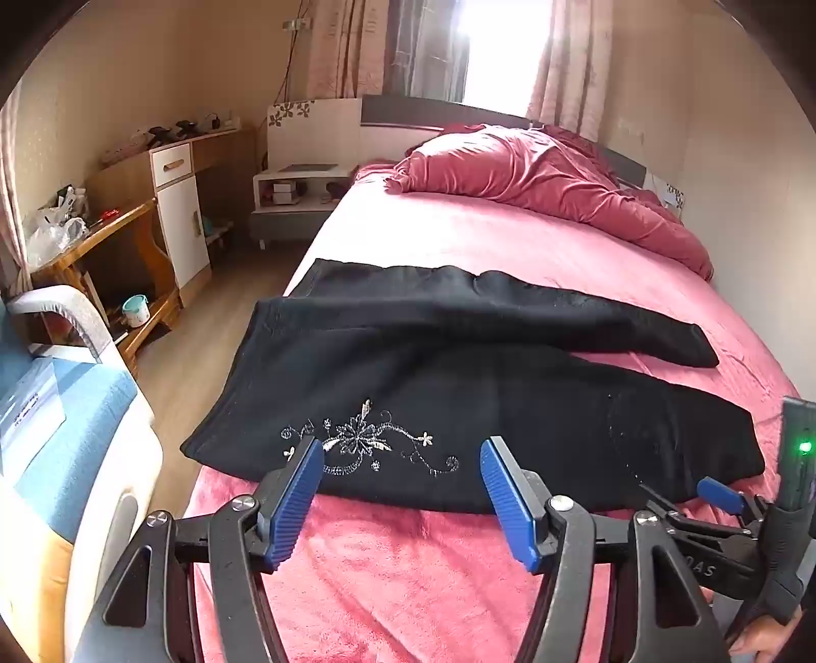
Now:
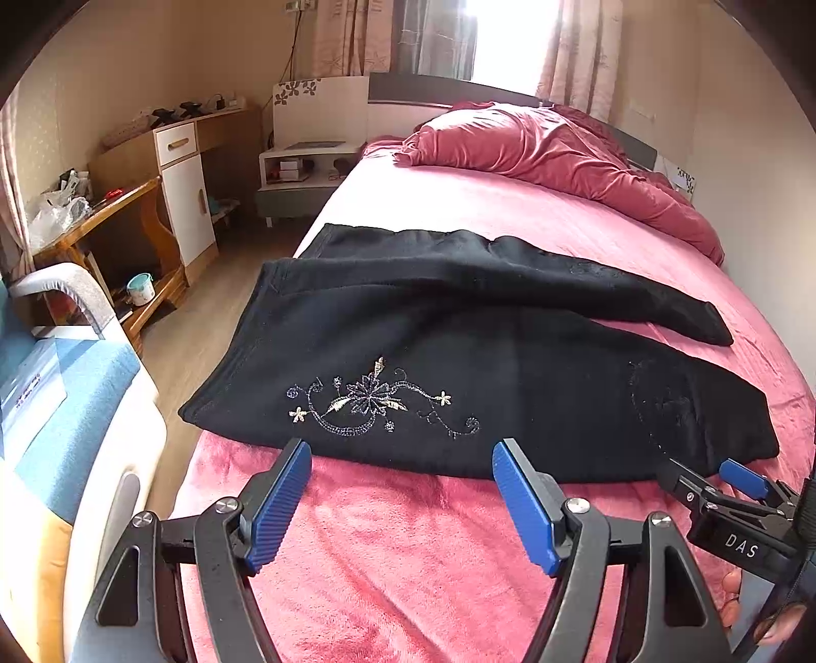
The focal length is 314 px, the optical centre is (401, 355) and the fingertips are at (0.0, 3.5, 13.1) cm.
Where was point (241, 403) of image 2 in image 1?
[239, 441]
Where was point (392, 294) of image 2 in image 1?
[380, 335]
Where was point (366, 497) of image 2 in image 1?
[355, 529]
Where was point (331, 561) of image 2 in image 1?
[324, 585]
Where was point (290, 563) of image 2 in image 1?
[287, 587]
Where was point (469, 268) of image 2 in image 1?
[453, 310]
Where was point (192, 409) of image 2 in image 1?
[193, 446]
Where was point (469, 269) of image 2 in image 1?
[454, 311]
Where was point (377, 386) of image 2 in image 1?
[364, 428]
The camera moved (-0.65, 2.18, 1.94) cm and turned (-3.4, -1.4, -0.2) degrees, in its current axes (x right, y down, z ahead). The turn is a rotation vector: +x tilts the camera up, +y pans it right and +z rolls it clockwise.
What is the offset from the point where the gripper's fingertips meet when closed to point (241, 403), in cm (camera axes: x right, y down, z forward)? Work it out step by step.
Match in image 1: (239, 441)
Lens distortion: too large to triangulate
Depth: about 23.6 cm
Right of the camera: about -13.4 cm
Down from the camera: about 4.0 cm
From the fingertips = (right, down, depth) - fingertips = (-13.4, 4.0, 23.6) - (0.0, 3.5, 13.1) = (-13.4, 0.5, 10.5) cm
Between the fingers? no
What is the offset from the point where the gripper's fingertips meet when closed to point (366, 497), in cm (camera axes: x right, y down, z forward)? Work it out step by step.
Match in image 1: (355, 529)
Lens distortion: too large to triangulate
Depth: about 20.4 cm
Right of the camera: about -2.4 cm
Down from the camera: about 9.9 cm
From the fingertips = (right, down, depth) - fingertips = (-2.4, 9.9, 20.4) - (0.0, 3.5, 13.1) = (-2.4, 6.4, 7.3) cm
Between the fingers? no
